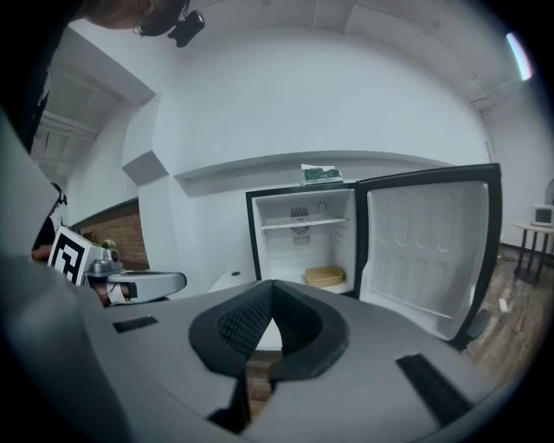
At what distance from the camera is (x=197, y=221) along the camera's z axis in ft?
3.005

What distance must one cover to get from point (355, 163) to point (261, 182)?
0.674 metres

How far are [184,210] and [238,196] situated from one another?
42.6cm

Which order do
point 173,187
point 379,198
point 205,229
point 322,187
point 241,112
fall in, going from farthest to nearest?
1. point 205,229
2. point 173,187
3. point 241,112
4. point 322,187
5. point 379,198

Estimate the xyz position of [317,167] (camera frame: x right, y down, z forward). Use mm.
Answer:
(182, -230, 550)

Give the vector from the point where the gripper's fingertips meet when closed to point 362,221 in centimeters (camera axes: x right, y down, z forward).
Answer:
(29.5, -4.5, 28.8)

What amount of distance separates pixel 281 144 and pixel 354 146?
440mm

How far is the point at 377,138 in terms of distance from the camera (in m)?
0.647

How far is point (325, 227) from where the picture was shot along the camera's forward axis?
660mm

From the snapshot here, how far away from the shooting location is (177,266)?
0.766 m

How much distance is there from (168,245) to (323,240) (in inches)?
40.04

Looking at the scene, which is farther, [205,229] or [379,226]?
[205,229]

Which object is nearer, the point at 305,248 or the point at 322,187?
the point at 322,187

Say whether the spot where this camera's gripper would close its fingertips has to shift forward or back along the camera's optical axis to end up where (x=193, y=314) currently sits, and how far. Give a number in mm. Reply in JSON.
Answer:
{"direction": "back", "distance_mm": 58}

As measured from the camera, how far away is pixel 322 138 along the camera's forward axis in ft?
2.190

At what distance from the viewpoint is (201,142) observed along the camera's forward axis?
0.699m

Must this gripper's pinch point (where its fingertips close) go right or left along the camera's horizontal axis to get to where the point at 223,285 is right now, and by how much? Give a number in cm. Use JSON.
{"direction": "left", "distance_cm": 30.7}

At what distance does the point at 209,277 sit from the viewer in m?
0.953

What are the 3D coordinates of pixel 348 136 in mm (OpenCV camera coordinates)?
(434, -500, 658)

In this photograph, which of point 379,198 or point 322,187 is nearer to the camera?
point 379,198

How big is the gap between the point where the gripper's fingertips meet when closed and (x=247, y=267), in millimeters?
888

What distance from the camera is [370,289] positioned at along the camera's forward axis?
0.372m

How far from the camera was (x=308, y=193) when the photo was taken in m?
0.447

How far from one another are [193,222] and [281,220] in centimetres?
71.8

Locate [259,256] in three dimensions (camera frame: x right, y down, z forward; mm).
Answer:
(-66, 143, 480)

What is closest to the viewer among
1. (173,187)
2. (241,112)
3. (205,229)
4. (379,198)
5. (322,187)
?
(379,198)

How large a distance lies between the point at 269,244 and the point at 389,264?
536mm
